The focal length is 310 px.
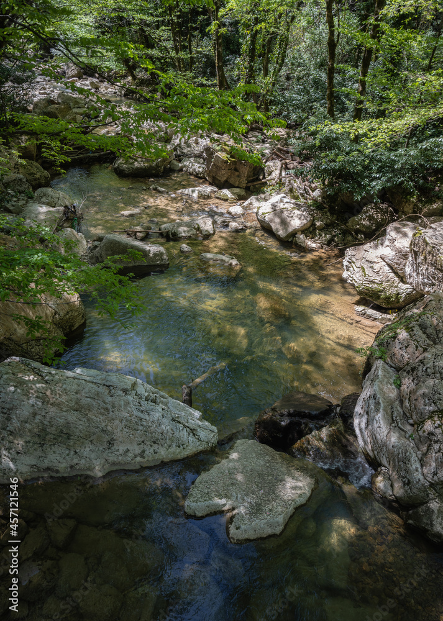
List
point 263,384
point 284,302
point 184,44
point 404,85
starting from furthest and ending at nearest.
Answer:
point 184,44 → point 404,85 → point 284,302 → point 263,384

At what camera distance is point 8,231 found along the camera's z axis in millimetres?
7207

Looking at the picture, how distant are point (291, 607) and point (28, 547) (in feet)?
8.84

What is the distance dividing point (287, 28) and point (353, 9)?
426 cm

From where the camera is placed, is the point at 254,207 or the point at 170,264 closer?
the point at 170,264

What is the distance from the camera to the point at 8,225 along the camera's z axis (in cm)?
418

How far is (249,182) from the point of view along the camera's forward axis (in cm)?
1427

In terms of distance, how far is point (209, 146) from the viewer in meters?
14.4

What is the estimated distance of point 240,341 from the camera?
6.77m

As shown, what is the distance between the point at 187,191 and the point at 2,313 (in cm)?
1061

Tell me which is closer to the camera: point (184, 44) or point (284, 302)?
point (284, 302)

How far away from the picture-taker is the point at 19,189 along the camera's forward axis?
9797mm

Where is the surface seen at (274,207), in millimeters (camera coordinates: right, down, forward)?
(1940, -3778, 11547)

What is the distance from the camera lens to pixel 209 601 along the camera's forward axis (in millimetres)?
3123

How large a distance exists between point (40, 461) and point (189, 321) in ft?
13.1

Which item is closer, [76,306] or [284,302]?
[76,306]

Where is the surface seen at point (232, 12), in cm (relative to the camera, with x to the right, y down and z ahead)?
(50, -1346, 1417)

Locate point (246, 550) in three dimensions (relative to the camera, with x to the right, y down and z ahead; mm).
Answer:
(276, 2671, 3496)

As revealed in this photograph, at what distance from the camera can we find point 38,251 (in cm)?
319

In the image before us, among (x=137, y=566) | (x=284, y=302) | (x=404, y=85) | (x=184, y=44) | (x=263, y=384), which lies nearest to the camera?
(x=137, y=566)

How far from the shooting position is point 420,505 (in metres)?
3.67

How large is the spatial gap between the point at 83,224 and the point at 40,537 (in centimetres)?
928

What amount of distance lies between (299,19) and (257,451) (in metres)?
21.5
